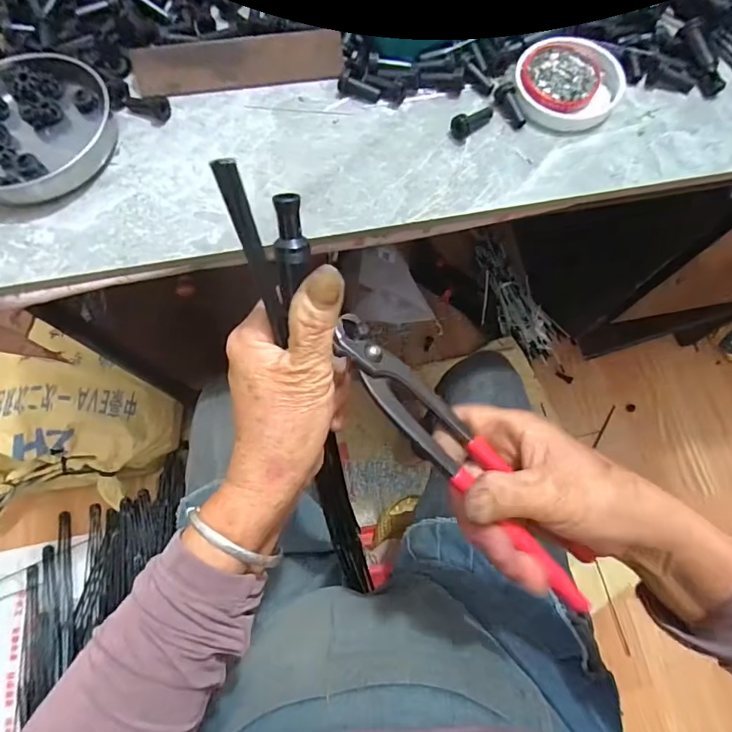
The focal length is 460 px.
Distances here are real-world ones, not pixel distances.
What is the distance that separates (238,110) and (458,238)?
0.901 m

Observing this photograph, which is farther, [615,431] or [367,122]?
[615,431]

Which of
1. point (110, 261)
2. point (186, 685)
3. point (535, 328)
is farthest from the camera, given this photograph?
point (535, 328)

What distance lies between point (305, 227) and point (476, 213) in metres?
0.140

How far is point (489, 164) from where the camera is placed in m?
0.383

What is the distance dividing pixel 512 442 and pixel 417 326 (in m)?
0.919

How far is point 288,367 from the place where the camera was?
0.753 feet

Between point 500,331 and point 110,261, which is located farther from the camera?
point 500,331

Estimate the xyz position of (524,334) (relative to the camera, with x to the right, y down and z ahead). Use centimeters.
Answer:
(38.7, -7.6, 111.5)

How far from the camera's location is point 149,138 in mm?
400

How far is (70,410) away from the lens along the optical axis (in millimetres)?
865

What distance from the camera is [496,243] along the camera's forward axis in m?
1.194

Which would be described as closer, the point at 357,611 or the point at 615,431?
the point at 357,611

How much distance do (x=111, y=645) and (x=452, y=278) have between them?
111.3 cm

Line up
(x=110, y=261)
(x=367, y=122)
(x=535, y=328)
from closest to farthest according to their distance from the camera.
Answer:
(x=110, y=261) → (x=367, y=122) → (x=535, y=328)

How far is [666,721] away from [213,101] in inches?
51.54

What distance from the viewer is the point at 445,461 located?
0.241 m

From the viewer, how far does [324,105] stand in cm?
40.7

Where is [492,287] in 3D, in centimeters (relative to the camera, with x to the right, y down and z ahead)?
(32.2, -20.0, 115.8)

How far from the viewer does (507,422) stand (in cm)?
25.7

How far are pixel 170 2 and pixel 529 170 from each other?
375 millimetres

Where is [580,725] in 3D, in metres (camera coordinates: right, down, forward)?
(0.155, 0.260, 0.330)

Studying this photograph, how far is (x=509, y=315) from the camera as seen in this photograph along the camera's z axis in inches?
44.77
